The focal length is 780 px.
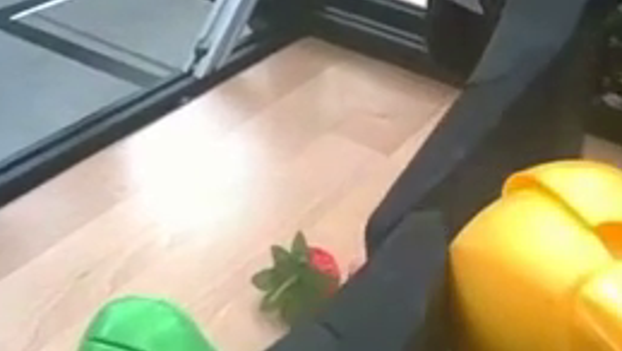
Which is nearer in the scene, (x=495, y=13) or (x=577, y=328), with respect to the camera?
(x=577, y=328)

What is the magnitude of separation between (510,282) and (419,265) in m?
0.010

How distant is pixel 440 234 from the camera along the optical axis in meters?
0.094

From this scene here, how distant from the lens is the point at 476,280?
86 mm

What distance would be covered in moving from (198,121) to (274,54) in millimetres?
110

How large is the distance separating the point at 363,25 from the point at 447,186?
1.646 ft

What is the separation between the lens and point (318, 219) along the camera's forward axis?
443mm

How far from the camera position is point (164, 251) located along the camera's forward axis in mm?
418

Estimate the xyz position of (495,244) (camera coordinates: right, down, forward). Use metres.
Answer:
(0.021, 0.008, 0.085)

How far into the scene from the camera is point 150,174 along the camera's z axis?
47.3 centimetres

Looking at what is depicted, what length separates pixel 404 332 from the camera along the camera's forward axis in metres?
0.070

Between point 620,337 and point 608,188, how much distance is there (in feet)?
0.069

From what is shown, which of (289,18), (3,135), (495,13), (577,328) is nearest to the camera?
(577,328)

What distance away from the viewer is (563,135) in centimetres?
14.8

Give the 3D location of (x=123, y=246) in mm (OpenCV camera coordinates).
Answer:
(-92, 35, 421)

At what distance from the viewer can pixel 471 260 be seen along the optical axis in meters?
0.087

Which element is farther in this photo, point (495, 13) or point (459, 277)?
point (495, 13)

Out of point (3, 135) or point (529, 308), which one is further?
point (3, 135)

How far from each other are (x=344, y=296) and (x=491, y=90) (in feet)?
0.235

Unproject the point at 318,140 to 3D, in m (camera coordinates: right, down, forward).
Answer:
(0.007, -0.023, 0.509)

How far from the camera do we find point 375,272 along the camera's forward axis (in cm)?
8.3

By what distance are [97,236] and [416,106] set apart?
23.3 cm

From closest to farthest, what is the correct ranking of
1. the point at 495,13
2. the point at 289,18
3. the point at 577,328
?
the point at 577,328, the point at 495,13, the point at 289,18
